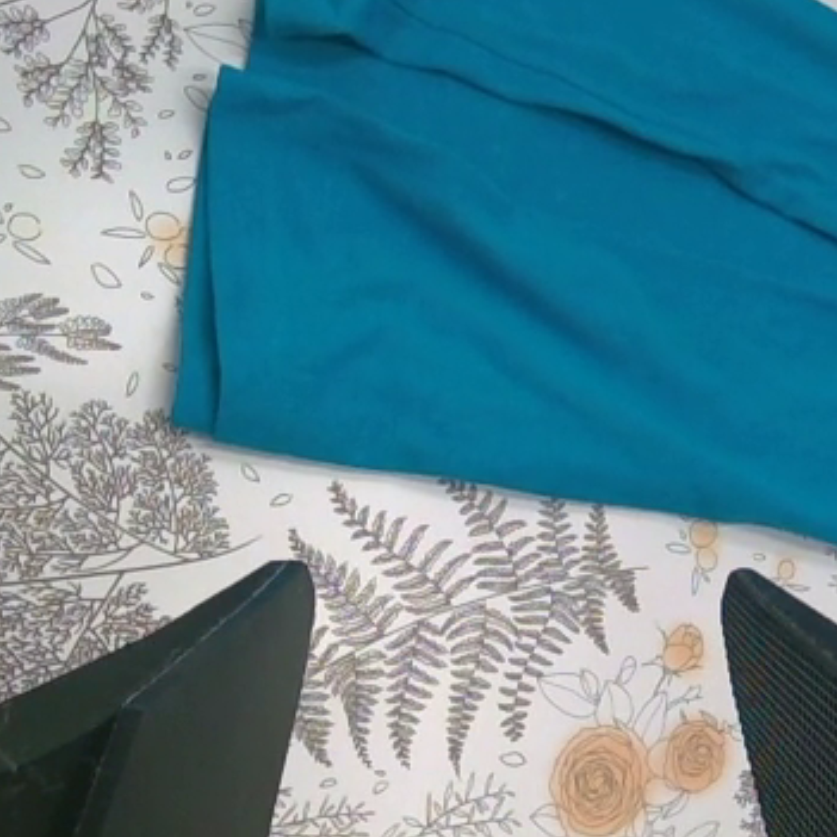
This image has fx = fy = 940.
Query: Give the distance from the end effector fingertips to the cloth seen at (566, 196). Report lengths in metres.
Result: 0.219 m
